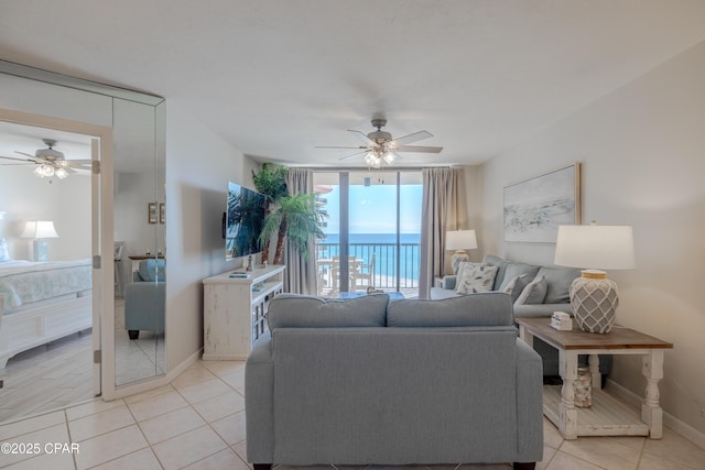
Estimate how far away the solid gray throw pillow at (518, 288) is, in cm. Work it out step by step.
Opposite edges: (528, 274), (510, 297)
Physical size ~ 28.0 cm
Size in pixels = sqrt((528 - 510)**2 + (297 - 274)**2) = 29 px
Focal length ~ 320 px
Depth = focal length * physical size / size in pixels = 320 * 28.0 / 29 = 309.0 cm
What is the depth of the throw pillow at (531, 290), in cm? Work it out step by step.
Opposite edges: (543, 276), (524, 304)
Physical size ~ 30.4 cm
Size in pixels = sqrt((543 - 524)**2 + (304 - 276)**2) = 34 px
Depth = focal length * physical size / size in pixels = 320 * 30.4 / 34 = 286.1 cm
